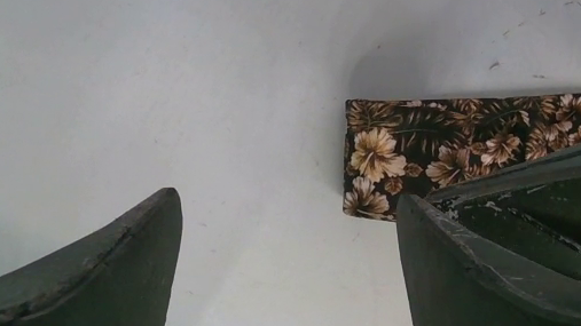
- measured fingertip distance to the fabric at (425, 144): 13.8 cm
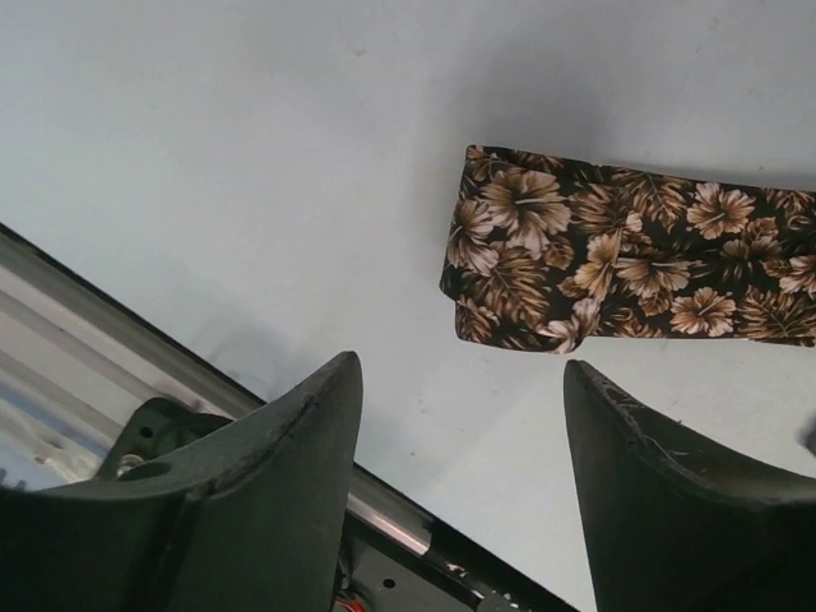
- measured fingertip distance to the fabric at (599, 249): 6.4 cm
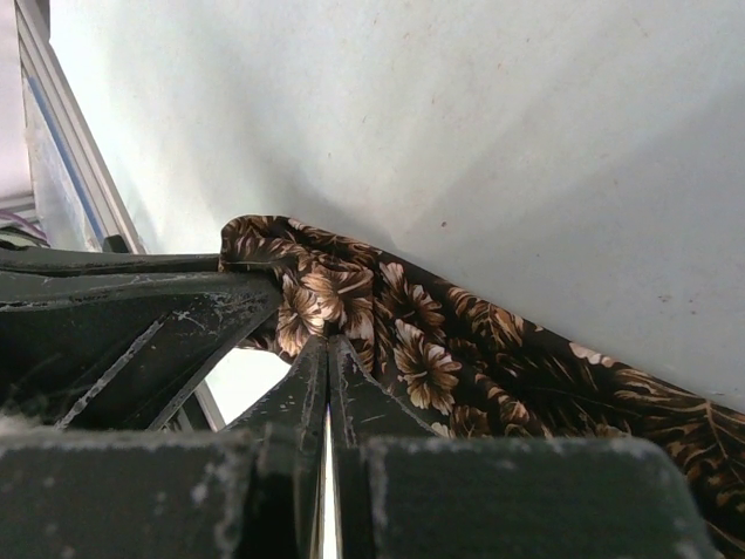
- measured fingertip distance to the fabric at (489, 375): 5.1 cm
